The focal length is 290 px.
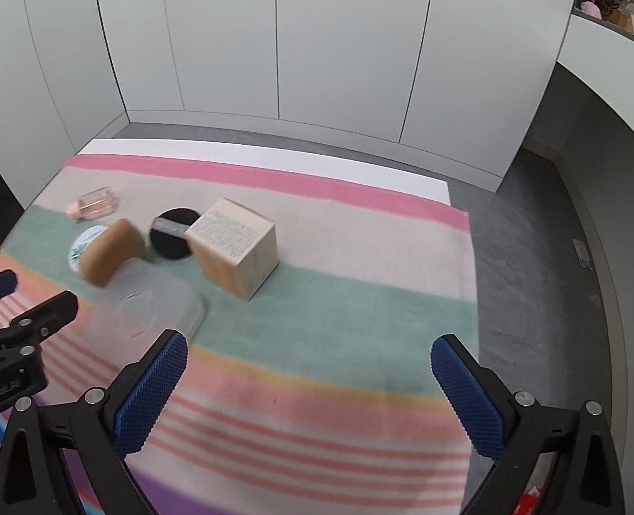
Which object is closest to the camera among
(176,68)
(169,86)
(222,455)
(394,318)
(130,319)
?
(222,455)

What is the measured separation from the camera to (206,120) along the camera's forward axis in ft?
3.640

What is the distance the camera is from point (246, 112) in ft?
3.411

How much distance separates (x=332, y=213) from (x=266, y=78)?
0.889 meters

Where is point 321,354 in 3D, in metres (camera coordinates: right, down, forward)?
(0.003, 0.067, 0.196)

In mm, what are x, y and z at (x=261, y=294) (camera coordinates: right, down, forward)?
(-42, 28, 219)

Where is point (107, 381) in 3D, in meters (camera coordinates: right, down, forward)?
(-0.157, 0.096, 0.166)

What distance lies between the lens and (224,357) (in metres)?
0.189

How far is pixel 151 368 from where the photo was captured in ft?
0.252

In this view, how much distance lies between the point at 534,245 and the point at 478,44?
2.320 feet

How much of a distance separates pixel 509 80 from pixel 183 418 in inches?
41.59

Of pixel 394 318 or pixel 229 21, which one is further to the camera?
pixel 229 21

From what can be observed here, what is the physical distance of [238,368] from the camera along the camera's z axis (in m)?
0.186

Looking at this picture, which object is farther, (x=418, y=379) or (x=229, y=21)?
(x=229, y=21)

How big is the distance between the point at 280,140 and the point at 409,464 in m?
1.126

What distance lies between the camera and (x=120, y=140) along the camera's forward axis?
0.338 m

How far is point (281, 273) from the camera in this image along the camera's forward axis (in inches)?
9.06

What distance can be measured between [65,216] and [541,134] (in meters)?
1.875

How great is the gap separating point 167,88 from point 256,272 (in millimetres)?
1253

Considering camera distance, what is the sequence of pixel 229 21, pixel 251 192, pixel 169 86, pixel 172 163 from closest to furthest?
pixel 251 192 < pixel 172 163 < pixel 229 21 < pixel 169 86

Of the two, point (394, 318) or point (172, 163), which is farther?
point (172, 163)

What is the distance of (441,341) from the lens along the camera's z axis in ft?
0.322

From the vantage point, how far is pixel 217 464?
0.146 meters
